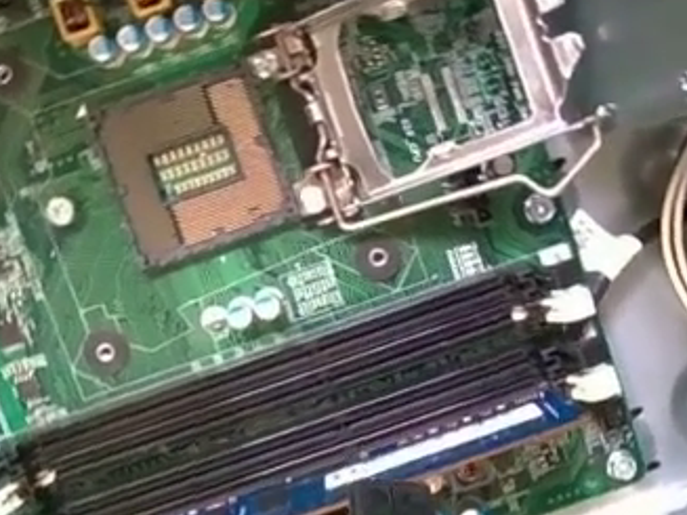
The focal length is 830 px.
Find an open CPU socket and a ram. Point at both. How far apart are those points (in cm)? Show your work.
Open CPU socket: pixel (209, 169), depth ≈ 21.1 cm
Ram: pixel (288, 503), depth ≈ 19.2 cm
Gap in the image plane ≈ 8.3 cm
Depth gap = 21.1 − 19.2 = 1.9 cm
Total distance = √(gap in the image plane² + depth gap²) = √(8.3² + 1.9²) = 8.5 cm
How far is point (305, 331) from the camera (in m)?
0.216
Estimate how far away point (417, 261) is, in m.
0.215
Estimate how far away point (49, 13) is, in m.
0.207
